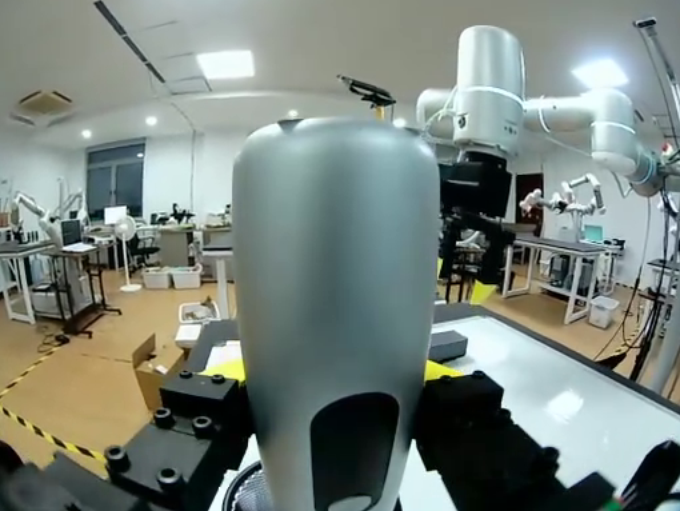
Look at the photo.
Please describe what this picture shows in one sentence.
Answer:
A smooth silver-grey, rounded object stands between black gripper jaws above a white tabletop, in a bright laboratory containing several robotic arms and workbenches.
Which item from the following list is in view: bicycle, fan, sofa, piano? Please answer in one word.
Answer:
Fan
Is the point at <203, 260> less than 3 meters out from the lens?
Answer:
no
